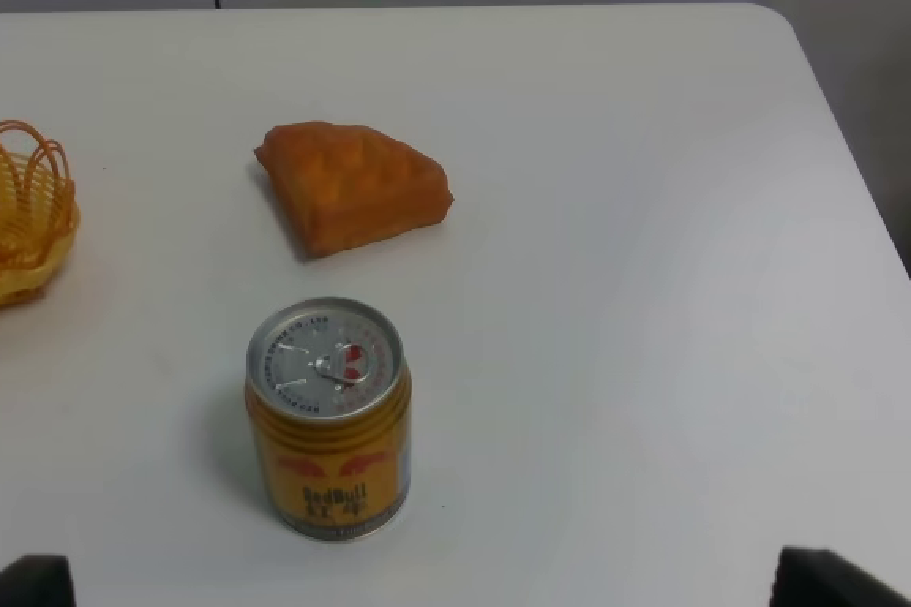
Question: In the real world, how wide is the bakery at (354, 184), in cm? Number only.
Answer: 8.5

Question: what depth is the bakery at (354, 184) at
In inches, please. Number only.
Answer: 19.8

